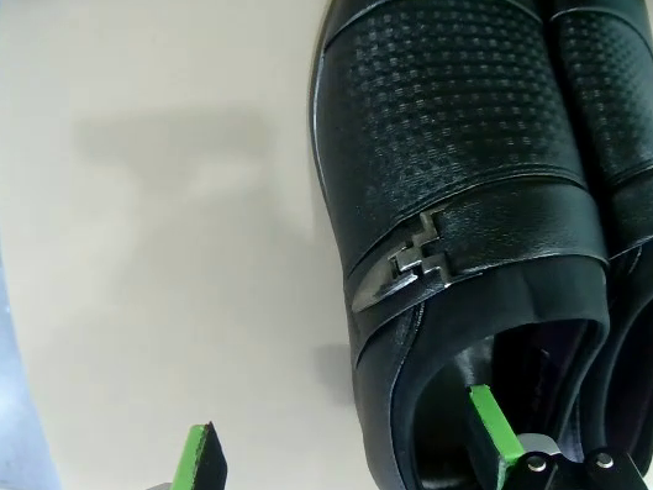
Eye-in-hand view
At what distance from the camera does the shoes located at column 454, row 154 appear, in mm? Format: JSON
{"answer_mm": 127}

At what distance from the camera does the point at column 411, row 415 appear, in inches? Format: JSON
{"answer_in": 5.2}

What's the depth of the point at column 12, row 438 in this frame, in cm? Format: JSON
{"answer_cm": 105.3}

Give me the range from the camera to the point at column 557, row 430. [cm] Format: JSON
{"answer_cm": 13.9}

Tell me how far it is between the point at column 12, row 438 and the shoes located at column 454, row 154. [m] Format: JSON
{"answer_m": 1.505}

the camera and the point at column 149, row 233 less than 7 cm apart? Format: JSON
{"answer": false}

